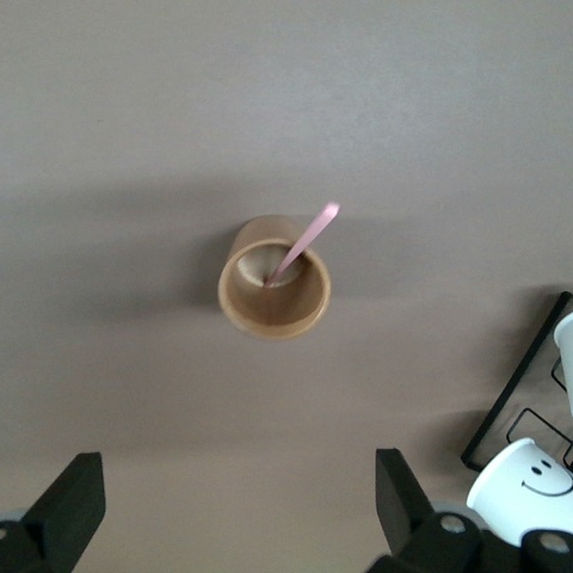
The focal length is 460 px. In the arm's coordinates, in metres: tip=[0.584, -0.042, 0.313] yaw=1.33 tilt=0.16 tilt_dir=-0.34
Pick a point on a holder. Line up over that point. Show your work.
Holder: at (516, 377)
Spot straight below the gripper: (263, 261)
Offset right in the image ≈ 0.276 m
Offset up in the image ≈ -0.135 m
Image right, in the arm's axes = (cos(yaw), sin(yaw)) = (cos(1.33), sin(1.33)) = (0.238, 0.971)
Image up, in the arm's axes = (-sin(yaw), cos(yaw)) = (-0.971, 0.238)
Move = offset right × image right + offset up × image up = 0.276 × (0.238, 0.971) + (-0.135) × (-0.971, 0.238) = (0.197, 0.236) m
Goal = tip + move = (0.584, -0.042) + (0.197, 0.236) = (0.781, 0.194) m
Distance to move = √(0.197² + 0.236²) = 0.307 m
Lined up before moving (within 0.02 m)? 0.307 ≥ 0.02, so no
